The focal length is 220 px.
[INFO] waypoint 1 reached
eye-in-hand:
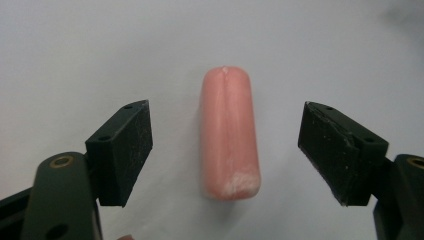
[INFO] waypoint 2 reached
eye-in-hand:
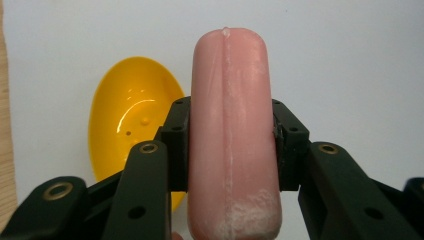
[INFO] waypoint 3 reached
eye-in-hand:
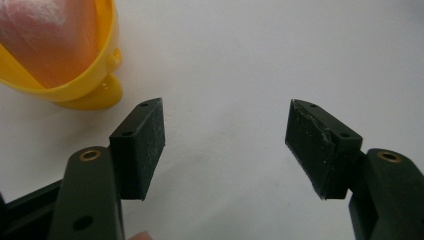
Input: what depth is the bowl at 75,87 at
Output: about 108 mm
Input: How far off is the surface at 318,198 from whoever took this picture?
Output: about 147 mm
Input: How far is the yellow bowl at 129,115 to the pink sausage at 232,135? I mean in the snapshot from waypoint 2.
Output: about 135 mm
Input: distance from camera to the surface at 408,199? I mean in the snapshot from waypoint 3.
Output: about 55 mm
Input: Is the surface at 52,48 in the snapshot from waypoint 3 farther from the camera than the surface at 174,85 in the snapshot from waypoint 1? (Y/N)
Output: N
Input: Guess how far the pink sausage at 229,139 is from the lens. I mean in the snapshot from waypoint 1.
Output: about 114 mm
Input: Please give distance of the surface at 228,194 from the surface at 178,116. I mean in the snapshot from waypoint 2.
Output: about 37 mm
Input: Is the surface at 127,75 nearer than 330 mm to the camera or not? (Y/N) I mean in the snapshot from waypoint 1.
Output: Y
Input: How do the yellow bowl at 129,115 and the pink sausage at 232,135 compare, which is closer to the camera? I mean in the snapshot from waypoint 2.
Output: the pink sausage
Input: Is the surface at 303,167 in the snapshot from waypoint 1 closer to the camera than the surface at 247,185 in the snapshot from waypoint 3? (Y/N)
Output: N
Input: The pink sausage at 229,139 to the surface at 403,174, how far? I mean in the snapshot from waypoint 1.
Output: about 70 mm
